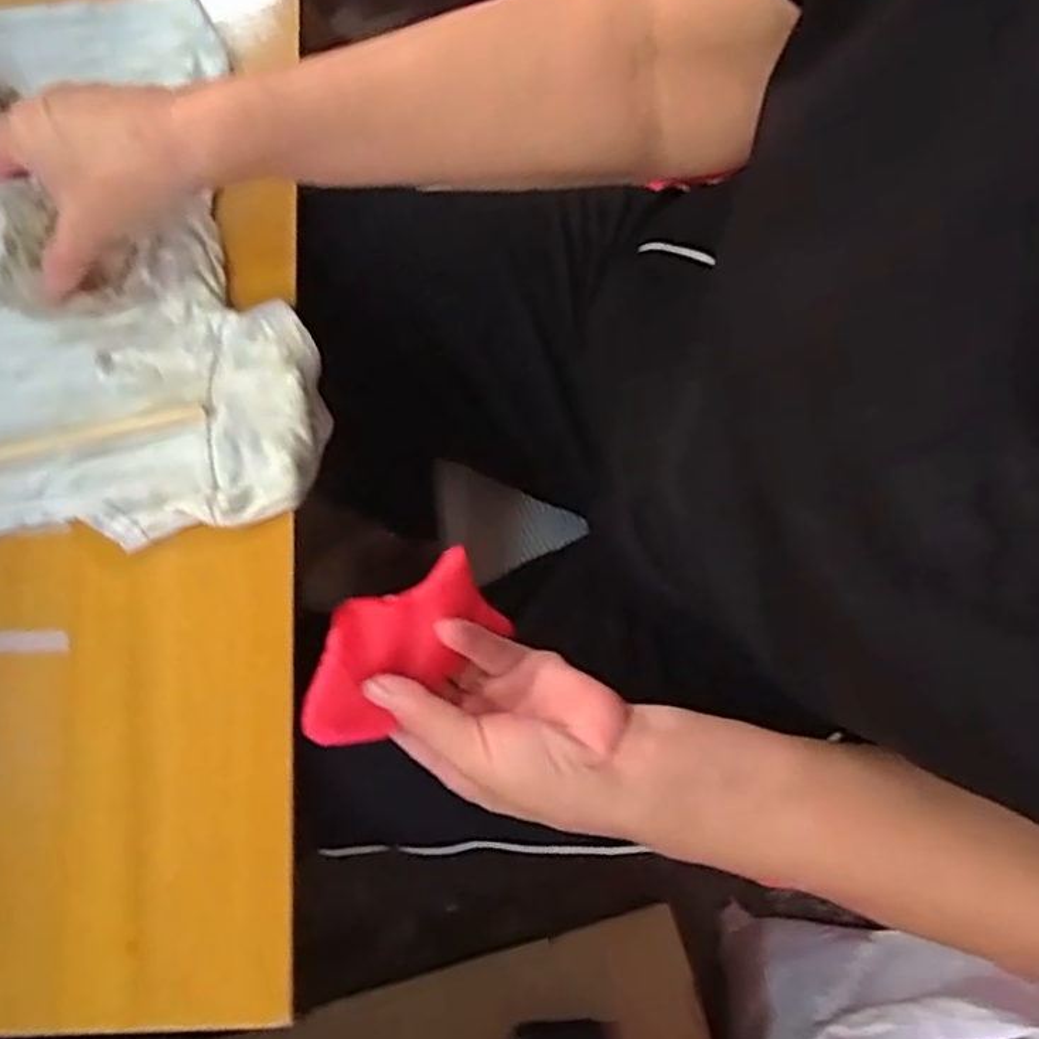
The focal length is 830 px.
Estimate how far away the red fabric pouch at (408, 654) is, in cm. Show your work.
Edges: (300, 729), (476, 584)
Physical size ≈ 10.4 cm
Apparent size = √((476 - 300)² + (729 - 584)²) = 228 px
Distance from the camera = focal length · physical size / apparent size = 830 · 10.4 / 228 = 37.9 cm
